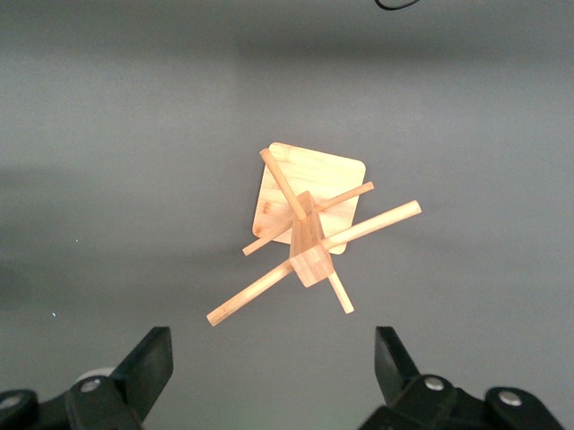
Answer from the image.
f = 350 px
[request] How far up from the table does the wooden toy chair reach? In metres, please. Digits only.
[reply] 0.346
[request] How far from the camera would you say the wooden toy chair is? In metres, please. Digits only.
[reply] 0.248
